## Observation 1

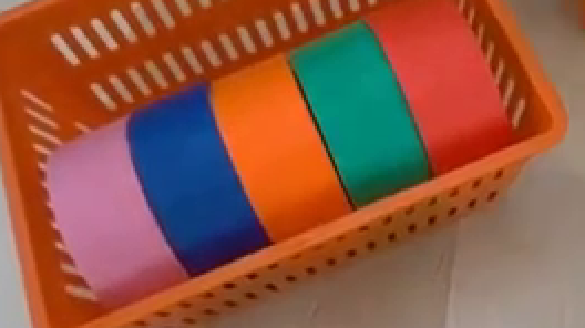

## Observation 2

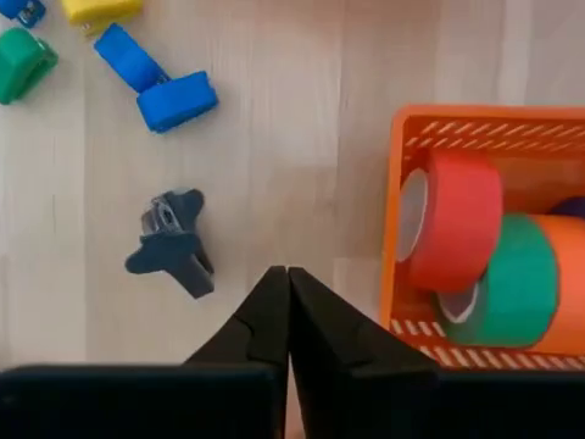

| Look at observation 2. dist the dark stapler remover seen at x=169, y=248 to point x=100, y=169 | 7.5 cm. |
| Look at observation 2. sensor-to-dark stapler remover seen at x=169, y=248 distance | 17.4 cm. |
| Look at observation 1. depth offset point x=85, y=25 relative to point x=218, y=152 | 5.2 cm. |
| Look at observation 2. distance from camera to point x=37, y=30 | 20.3 cm. |
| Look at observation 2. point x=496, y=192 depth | 15.6 cm. |
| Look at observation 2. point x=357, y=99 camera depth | 21.1 cm. |
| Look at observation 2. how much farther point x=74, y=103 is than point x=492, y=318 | 4.5 cm. |
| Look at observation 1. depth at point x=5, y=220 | 28.8 cm. |
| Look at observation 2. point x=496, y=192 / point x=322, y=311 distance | 10.9 cm. |
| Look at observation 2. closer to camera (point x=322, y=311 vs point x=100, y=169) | Point x=322, y=311. |
